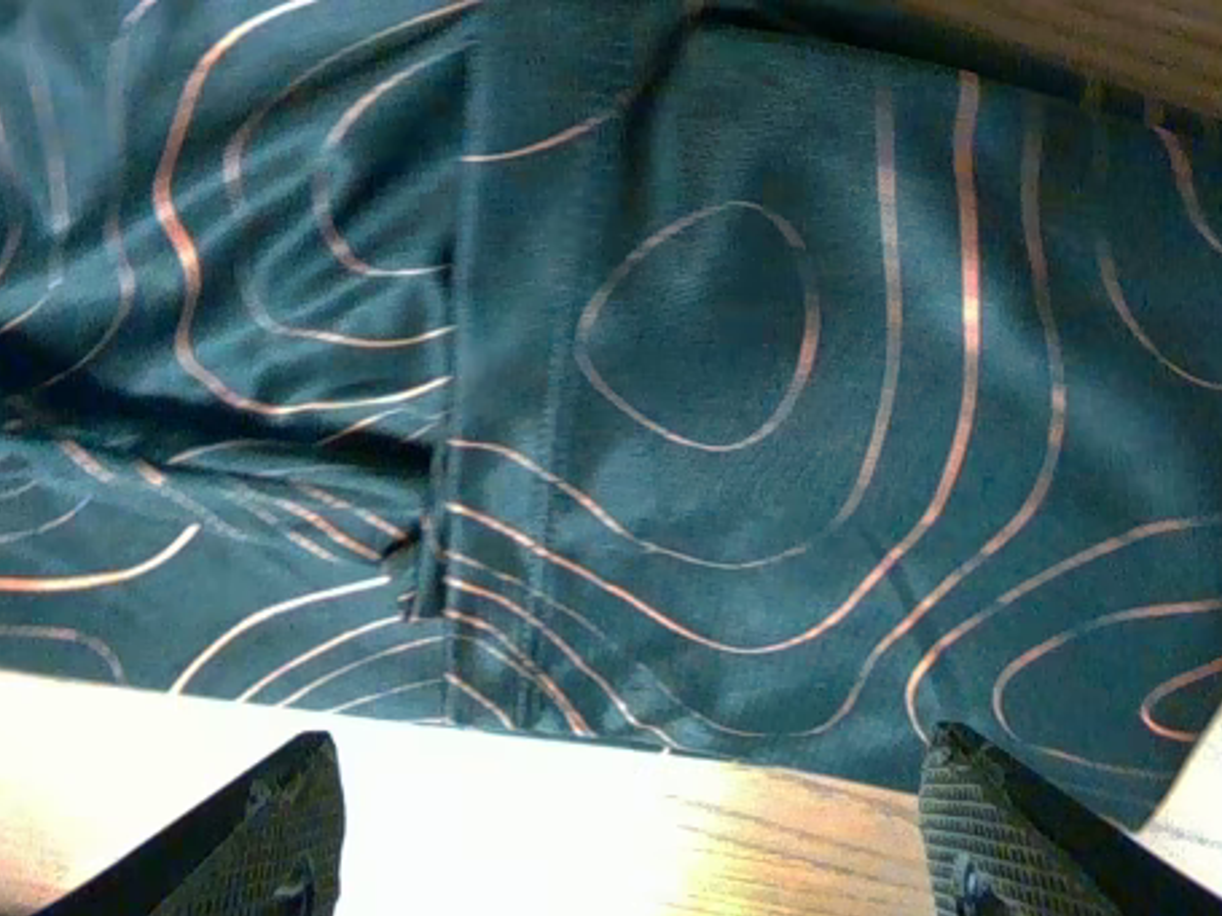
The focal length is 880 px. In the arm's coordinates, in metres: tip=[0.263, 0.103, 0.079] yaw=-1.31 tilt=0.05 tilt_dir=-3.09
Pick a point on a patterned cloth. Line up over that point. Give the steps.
Patterned cloth: pixel (715, 380)
Spot straight below the gripper: (632, 463)
Gap right in the picture ≈ 0.015 m
Gap up in the picture ≈ 0.018 m
Picture right, in the arm's axes = (cos(yaw), sin(yaw)) = (cos(-1.31), sin(-1.31)) = (0.258, -0.966)
Picture up, in the arm's axes = (-sin(yaw), cos(yaw)) = (0.966, 0.258)
Move = gap right × picture right + gap up × picture up = 0.015 × (0.258, -0.966) + 0.018 × (0.966, 0.258) = (0.021, -0.010) m
Goal = tip + move = (0.263, 0.103) + (0.021, -0.010) = (0.284, 0.093) m
Length of the move = √(0.021² + (-0.010)²) = 0.023 m
Lined up before moving (within 0.02 m)? 0.023 ≥ 0.02, so no
